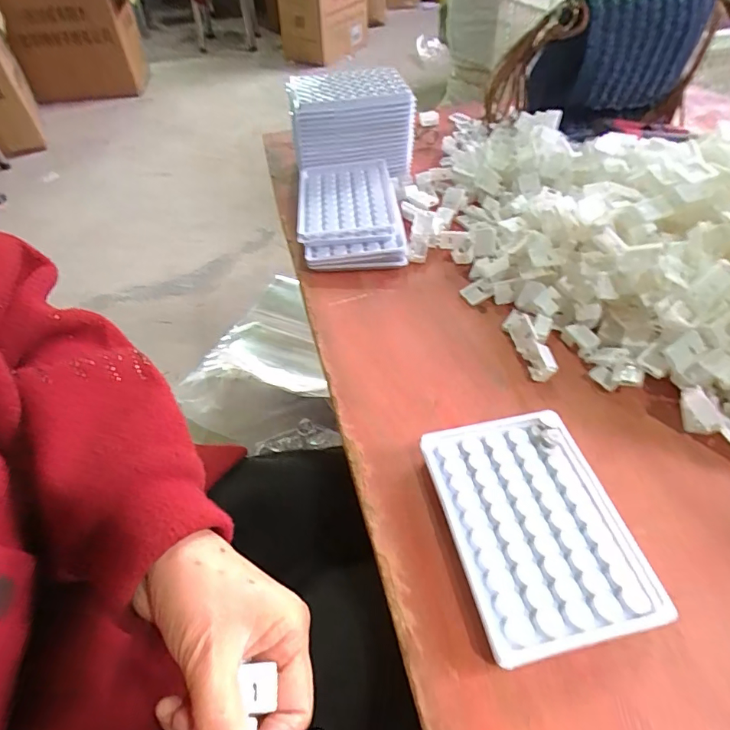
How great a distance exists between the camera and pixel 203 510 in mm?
256

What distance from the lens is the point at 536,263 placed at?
1.306 ft

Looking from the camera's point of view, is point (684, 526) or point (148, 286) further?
point (148, 286)

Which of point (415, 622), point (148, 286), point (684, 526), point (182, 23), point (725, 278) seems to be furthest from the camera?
point (182, 23)

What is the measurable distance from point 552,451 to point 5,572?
0.306m

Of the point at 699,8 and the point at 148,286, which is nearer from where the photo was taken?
the point at 699,8

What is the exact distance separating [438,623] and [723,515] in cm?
18.7

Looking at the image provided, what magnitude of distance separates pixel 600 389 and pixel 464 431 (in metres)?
0.117

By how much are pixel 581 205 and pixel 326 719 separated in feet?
1.482

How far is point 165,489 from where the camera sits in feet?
0.834

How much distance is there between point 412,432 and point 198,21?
2565mm

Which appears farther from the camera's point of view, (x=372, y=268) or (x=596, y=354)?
(x=372, y=268)

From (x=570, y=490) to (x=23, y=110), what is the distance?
2014 millimetres

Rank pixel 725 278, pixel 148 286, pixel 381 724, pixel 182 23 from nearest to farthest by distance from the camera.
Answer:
pixel 725 278
pixel 381 724
pixel 148 286
pixel 182 23

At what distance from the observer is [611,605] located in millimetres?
239

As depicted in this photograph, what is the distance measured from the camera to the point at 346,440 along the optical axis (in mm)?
322

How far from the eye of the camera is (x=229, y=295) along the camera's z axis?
1.204 metres

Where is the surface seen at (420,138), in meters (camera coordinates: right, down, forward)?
(0.072, -0.294, 0.611)

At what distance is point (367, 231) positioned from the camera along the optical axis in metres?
0.438

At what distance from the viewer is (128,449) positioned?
25.9 centimetres

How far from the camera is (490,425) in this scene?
0.311 metres

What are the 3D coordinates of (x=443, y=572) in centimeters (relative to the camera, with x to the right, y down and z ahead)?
(4.4, 11.8, 26.7)

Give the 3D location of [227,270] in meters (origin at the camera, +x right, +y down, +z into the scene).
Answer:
(-0.359, -0.247, 1.230)
